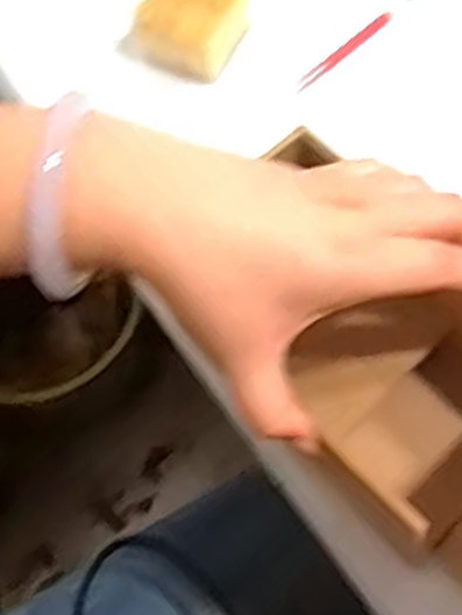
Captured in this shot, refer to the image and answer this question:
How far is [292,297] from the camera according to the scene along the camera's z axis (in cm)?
33.8

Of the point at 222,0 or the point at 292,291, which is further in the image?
the point at 222,0

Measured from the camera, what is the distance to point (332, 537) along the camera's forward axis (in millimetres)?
442

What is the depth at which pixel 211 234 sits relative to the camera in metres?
0.327

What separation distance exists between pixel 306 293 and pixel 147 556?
34.3 centimetres

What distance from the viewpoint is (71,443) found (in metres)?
1.173

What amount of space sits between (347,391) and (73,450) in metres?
0.795

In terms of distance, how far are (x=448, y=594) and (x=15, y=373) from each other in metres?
0.783

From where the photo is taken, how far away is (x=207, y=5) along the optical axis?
1.765 ft

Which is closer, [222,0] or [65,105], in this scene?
[65,105]

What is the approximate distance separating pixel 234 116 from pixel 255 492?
0.310 m

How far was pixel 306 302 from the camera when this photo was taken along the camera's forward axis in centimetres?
34.1

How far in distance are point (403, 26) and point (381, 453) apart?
301 millimetres

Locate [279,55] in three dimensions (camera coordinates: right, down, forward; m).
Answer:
(0.033, -0.170, 0.562)

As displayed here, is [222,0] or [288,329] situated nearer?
[288,329]

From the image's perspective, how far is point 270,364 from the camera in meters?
0.350

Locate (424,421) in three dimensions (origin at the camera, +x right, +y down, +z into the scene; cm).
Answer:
(10.1, 5.9, 43.6)

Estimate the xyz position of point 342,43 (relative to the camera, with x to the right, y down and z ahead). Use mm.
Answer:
(76, -179, 563)

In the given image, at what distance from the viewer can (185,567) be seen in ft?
2.017

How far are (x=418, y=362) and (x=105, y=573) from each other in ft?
0.970

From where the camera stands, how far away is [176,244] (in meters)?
0.328
